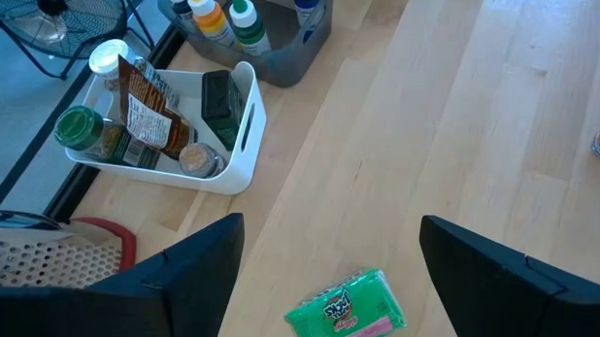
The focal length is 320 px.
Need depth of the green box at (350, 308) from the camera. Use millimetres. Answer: 202 millimetres
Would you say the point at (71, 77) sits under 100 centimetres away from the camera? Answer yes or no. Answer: No
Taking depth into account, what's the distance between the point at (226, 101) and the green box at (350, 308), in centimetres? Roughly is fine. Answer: 22 centimetres
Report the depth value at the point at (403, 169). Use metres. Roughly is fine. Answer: 0.36 metres
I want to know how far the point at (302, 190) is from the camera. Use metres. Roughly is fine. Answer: 0.37 metres
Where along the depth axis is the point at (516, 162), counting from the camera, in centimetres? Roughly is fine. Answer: 34 centimetres
